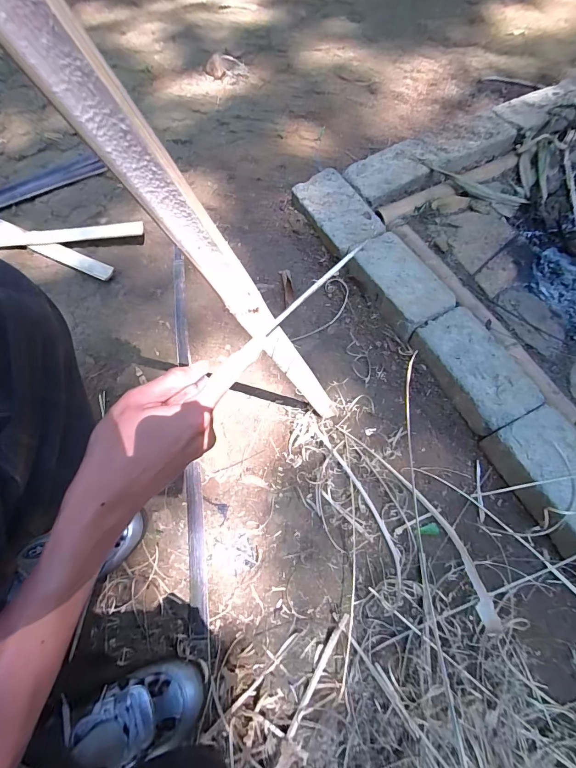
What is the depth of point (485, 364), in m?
0.59
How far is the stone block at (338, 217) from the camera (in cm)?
76.0
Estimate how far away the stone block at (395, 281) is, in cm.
68.8
